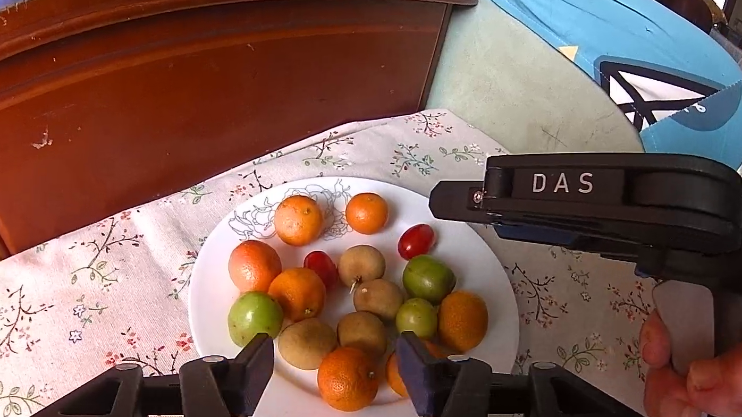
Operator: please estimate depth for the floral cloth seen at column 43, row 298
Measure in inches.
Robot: 8.2 in
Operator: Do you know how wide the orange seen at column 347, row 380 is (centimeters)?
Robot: 3.0 cm
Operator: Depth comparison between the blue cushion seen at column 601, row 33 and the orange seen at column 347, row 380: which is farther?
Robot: the blue cushion
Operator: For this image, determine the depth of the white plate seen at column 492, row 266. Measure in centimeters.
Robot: 26.1 cm
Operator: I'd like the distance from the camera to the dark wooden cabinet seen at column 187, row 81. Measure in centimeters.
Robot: 24.3 cm
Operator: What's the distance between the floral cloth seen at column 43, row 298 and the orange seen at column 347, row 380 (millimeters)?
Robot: 202 mm
